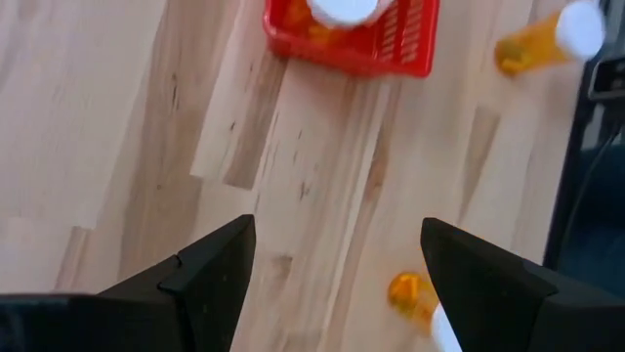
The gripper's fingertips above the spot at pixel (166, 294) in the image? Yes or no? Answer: yes
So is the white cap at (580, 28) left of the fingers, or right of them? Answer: right
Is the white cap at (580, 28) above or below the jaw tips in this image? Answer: above
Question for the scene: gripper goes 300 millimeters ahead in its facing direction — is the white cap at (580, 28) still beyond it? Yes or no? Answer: no
